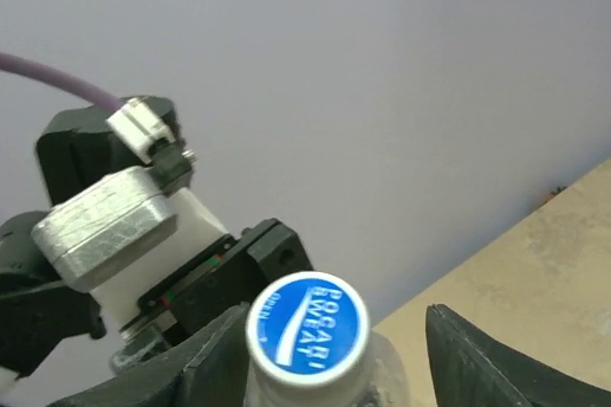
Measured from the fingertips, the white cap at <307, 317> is 20 millimetres away.
